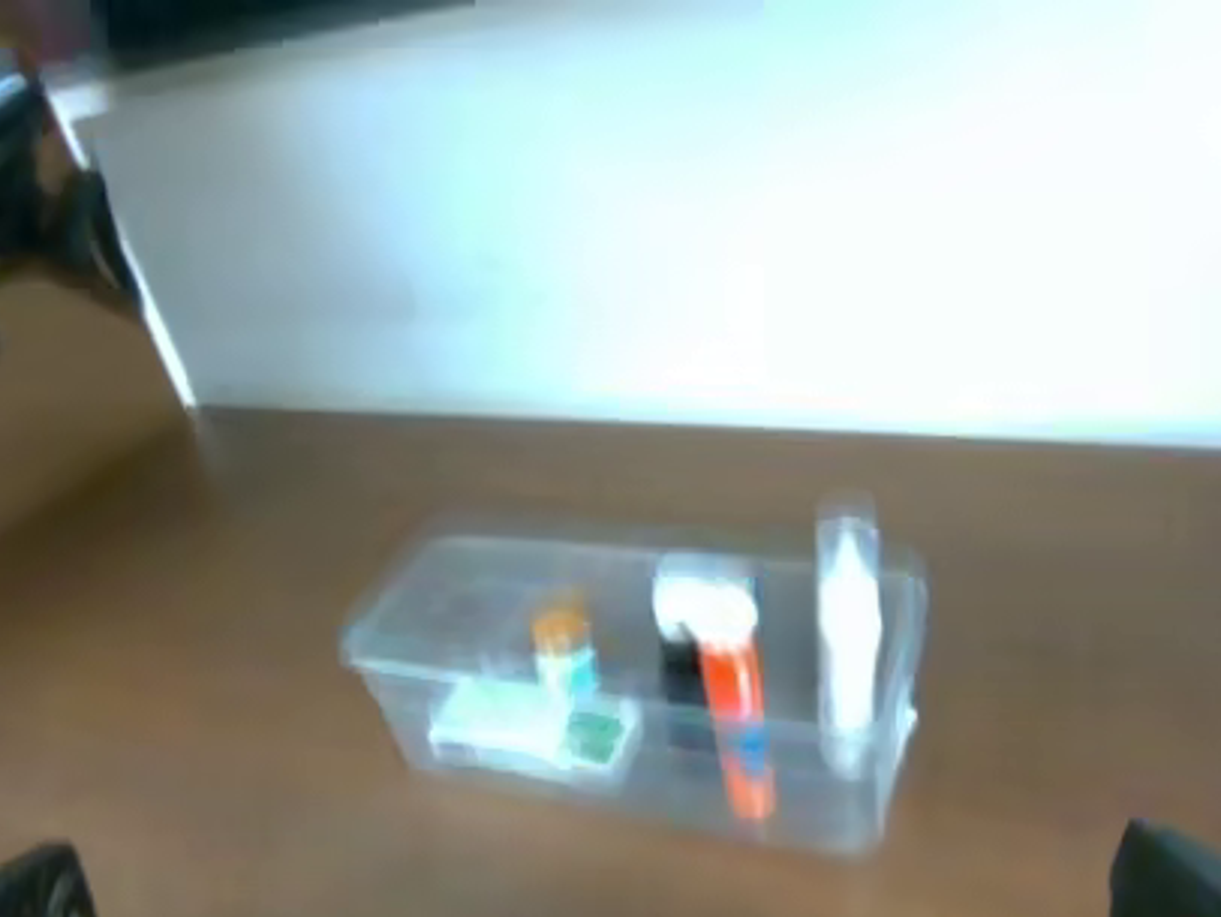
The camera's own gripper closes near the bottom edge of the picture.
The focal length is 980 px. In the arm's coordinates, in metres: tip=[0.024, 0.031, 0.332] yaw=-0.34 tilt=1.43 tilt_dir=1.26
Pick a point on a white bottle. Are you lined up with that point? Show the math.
White bottle: pixel (849, 530)
Where the gripper would land if it went straight down: below the picture
Error right in the picture: about 0.103 m
Error up in the picture: about 0.357 m
Picture right, in the arm's axes = (cos(yaw), sin(yaw)) = (cos(-0.34), sin(-0.34)) = (0.943, -0.333)
Picture up, in the arm's axes = (-sin(yaw), cos(yaw)) = (0.333, 0.943)
Move = error right * picture right + error up * picture up = 0.103 * (0.943, -0.333) + 0.357 * (0.333, 0.943) = (0.216, 0.302) m
Target = tip + move = (0.024, 0.031) + (0.216, 0.302) = (0.240, 0.333) m
Length of the move = sqrt(0.216^2 + 0.302^2) = 0.371 m
Lined up (within 0.02 m)? 0.371 >= 0.02, so no
